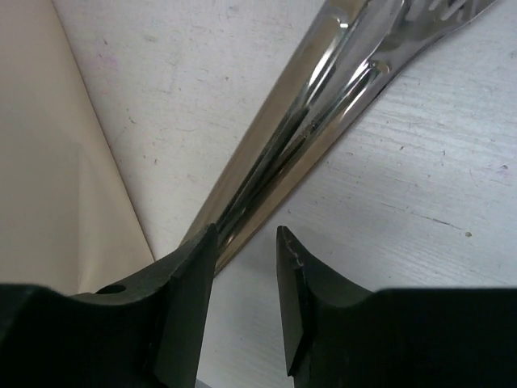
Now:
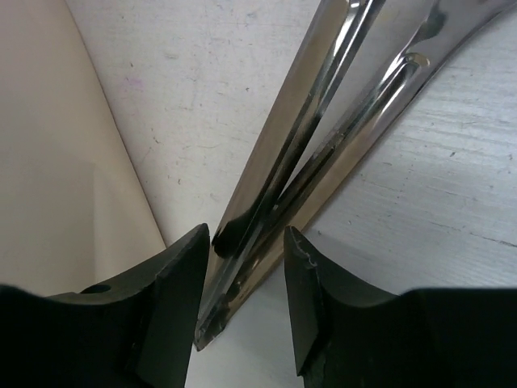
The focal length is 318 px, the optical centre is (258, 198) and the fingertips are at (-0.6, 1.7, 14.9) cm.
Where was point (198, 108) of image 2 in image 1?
[177, 92]
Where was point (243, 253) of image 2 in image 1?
[222, 233]
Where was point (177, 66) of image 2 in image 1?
[156, 49]
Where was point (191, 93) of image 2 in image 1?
[170, 77]
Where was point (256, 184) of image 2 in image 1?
[241, 171]
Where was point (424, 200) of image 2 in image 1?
[377, 185]
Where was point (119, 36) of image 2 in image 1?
[91, 11]
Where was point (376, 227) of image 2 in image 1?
[337, 207]
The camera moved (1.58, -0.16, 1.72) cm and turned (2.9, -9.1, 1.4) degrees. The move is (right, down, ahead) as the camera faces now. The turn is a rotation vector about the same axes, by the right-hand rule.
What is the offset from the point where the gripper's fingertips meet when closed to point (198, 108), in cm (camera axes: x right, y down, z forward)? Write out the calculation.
Same point in image 1: (177, 92)
Lens distortion: small
Without the rotation = (177, 92) rotated by (-2.9, 9.1, -1.4) degrees = (228, 114)
Parallax in x = 228 - 198 = 30 px
Pixels from centre = 228 - 258 = -30 px
Depth = (focal length · move right - pixels from centre · move ahead) / parallax = (318 · 1.58 - (-30) · 1.72) / 30 = (502.44 - (-51.6)) / 30 = 554.04 / 30 = 18.5 cm
Right of the camera = (x - centre x) · depth / focal length = (198 - 258) · 18.5 / 318 = -3.5 cm
Down from the camera = (y - centre y) · depth / focal length = (108 - 198) · 18.5 / 318 = -5.2 cm
Offset = (right, down, depth) - fingertips = (-3.5, -5.2, 18.5) - (-0.6, 1.7, 14.9) = (-2.9, -6.9, 3.6) cm
Between the fingers? no
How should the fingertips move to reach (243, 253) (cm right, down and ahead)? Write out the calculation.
Same point in image 1: (222, 233)
Lens distortion: small
Without the rotation = (222, 233) rotated by (-2.9, 9.1, -1.4) degrees = (274, 249)
Parallax in x = 274 - 243 = 31 px
Pixels from centre = 274 - 258 = 16 px
Depth = (focal length · move right - pixels from centre · move ahead) / parallax = (318 · 1.58 - 16 · 1.72) / 31 = (502.44 - 27.52) / 31 = 474.92 / 31 = 15.3 cm
Right of the camera = (x - centre x) · depth / focal length = (243 - 258) · 15.3 / 318 = -0.7 cm
Down from the camera = (y - centre y) · depth / focal length = (253 - 198) · 15.3 / 318 = 2.6 cm
Offset = (right, down, depth) - fingertips = (-0.7, 2.6, 15.3) - (-0.6, 1.7, 14.9) = (-0.1, 0.9, 0.4) cm
Between the fingers? yes
